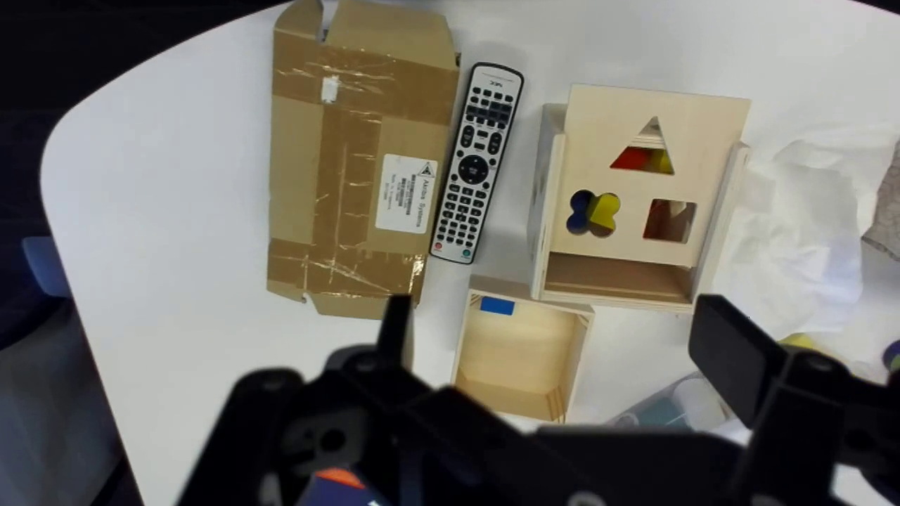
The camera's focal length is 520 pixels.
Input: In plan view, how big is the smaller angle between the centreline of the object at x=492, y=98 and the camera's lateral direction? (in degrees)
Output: 77
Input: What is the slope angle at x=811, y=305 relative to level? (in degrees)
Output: 11
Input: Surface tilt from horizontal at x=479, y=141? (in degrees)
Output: 3
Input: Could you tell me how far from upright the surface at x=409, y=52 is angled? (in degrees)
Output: 78
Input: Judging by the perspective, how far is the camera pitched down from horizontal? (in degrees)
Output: 65
